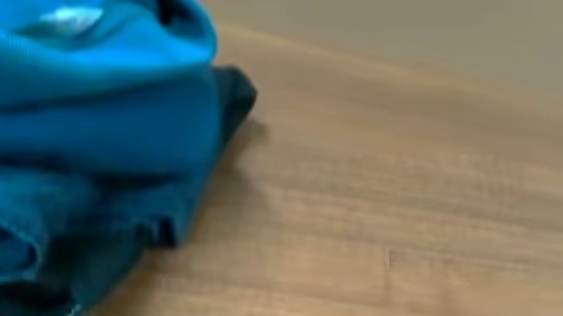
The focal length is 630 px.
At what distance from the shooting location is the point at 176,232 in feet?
1.123

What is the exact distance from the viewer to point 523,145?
1.757 feet

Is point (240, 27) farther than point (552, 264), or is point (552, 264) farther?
point (240, 27)

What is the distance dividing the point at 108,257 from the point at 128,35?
0.327 feet

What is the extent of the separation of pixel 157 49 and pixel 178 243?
10.7 cm

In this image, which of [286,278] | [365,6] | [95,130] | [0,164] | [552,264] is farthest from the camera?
[365,6]

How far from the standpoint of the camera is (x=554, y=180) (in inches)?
19.49

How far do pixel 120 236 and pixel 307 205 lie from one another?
0.443ft

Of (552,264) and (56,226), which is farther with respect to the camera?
(552,264)

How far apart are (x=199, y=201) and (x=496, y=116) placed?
1.034 feet

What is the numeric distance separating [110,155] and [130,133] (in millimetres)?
12

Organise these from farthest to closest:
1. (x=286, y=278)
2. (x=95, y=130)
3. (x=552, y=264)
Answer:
(x=552, y=264), (x=286, y=278), (x=95, y=130)

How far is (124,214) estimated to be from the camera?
0.313 m

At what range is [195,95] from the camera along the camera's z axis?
13.12 inches

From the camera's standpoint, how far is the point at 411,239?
1.310 feet

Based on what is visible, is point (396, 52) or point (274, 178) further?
point (396, 52)

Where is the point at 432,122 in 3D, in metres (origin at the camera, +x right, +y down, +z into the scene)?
(0.132, -0.031, 0.535)

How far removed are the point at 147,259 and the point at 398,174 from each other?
19.3 cm

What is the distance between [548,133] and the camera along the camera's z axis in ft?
1.852

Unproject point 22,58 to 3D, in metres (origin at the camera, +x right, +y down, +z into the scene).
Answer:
(-0.093, -0.037, 0.251)

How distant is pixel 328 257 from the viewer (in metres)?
0.373

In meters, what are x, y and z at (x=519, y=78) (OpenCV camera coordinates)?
(0.247, -0.083, 0.618)

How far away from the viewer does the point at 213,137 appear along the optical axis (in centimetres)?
35.3
